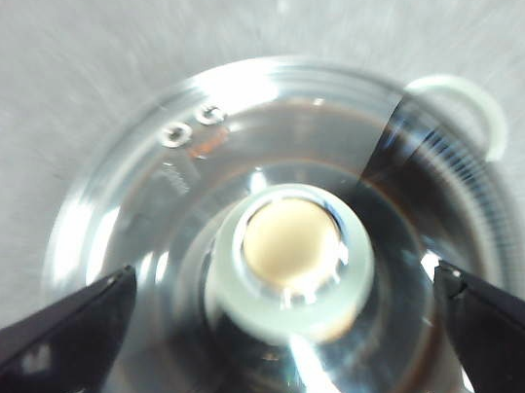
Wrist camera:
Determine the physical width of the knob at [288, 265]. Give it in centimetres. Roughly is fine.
7 centimetres

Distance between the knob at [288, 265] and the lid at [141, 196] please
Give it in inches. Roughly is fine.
5 inches

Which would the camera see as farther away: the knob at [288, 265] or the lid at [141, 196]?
The lid

